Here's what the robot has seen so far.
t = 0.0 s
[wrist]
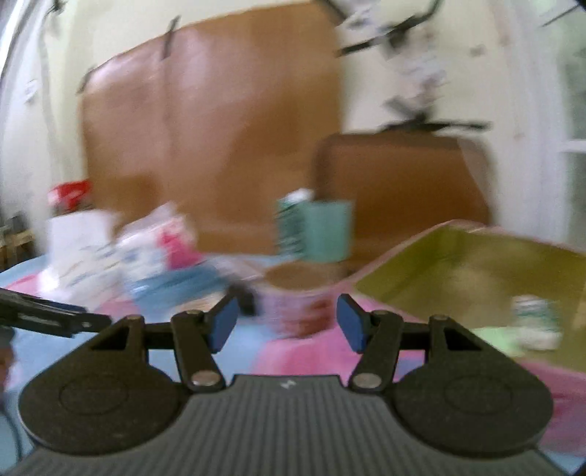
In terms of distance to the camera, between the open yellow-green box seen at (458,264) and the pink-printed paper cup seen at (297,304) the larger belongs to the open yellow-green box.
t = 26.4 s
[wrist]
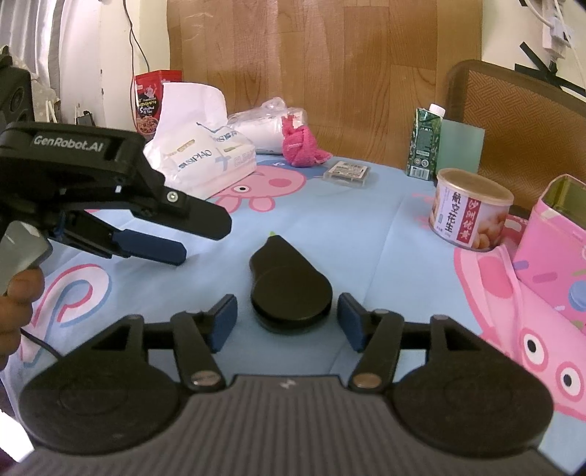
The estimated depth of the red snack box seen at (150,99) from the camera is 0.48 m.
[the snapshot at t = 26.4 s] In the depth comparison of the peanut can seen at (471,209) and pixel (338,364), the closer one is pixel (338,364).
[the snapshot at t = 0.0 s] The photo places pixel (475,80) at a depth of 0.39 m.
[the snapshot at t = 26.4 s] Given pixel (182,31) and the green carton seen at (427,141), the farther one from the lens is pixel (182,31).
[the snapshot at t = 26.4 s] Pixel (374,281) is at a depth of 0.18 m.
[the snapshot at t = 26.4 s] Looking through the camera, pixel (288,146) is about 0.40 m away.
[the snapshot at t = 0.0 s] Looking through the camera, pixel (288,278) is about 0.28 m away.
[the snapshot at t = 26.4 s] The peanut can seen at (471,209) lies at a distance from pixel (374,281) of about 0.12 m.
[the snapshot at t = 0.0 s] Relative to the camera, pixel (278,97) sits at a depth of 0.48 m.
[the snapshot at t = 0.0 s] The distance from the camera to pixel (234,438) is 0.04 m.
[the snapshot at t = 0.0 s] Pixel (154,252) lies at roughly 0.39 m from the camera.
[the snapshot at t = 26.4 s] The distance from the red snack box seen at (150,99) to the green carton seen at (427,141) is 0.55 m.
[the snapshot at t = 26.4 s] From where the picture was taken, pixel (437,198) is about 0.24 m away.
